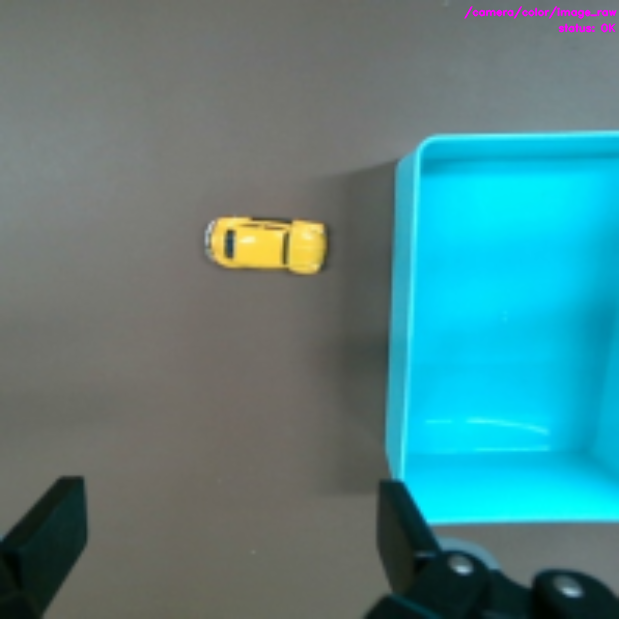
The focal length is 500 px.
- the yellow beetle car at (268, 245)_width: 2 in
